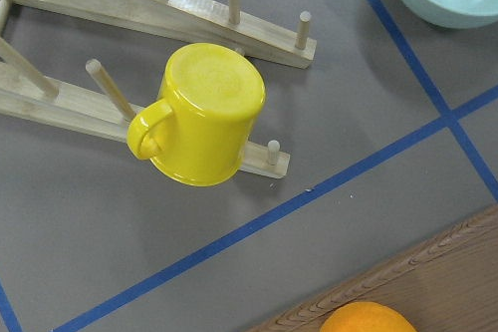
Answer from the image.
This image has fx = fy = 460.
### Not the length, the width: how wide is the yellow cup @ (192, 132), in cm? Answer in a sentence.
I'd estimate 6.5cm.

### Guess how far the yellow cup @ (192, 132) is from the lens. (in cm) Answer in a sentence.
Its depth is about 28.8cm.

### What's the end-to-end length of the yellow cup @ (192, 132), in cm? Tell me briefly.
Roughly 9.4cm.

